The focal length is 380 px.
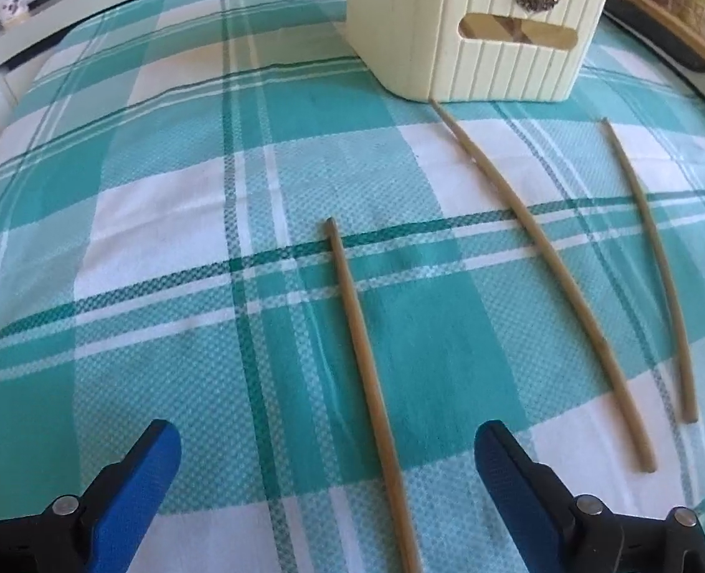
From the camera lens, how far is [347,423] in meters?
0.13

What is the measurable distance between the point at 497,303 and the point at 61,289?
20.5 cm

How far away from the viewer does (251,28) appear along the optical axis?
29.1 centimetres

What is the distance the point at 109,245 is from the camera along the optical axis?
0.540 feet

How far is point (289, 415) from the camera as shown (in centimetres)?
12.9

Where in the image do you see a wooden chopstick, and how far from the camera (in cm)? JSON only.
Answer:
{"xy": [373, 405], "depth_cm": 13.1}

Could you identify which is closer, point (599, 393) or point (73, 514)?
point (73, 514)

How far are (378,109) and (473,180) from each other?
7.6 cm

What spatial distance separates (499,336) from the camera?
0.15m

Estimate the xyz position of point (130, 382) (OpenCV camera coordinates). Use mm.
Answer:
(-88, 37, 131)

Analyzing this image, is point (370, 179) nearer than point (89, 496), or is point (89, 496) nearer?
point (89, 496)

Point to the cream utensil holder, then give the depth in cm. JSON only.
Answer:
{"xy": [479, 25], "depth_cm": 18.1}

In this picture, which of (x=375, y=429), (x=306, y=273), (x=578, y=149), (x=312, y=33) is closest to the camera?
(x=375, y=429)

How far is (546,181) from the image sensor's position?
0.639 ft

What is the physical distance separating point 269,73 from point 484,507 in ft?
0.93

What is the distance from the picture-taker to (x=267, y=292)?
6.05 inches

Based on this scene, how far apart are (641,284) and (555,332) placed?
0.238 ft

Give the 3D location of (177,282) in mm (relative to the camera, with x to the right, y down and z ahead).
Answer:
(-75, -3, 155)

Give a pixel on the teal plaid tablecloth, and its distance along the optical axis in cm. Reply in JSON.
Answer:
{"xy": [142, 293], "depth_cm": 15.1}

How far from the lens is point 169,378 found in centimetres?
13.3
